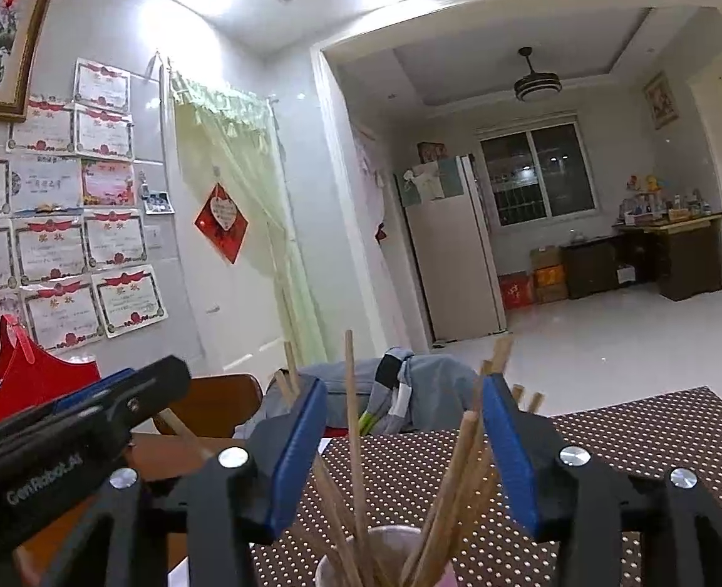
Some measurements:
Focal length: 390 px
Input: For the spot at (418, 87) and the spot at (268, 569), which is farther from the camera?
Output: I'd go with the spot at (418, 87).
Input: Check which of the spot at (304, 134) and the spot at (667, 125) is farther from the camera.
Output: The spot at (667, 125) is further away.
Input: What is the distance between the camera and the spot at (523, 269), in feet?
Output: Roughly 14.6 feet.
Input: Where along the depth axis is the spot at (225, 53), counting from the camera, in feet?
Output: It's 5.9 feet away.
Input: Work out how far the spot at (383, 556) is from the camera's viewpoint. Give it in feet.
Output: Estimated at 0.7 feet.
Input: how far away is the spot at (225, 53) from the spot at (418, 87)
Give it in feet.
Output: Looks like 7.8 feet.
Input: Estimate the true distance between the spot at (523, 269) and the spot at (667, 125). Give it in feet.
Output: Close to 8.2 feet.
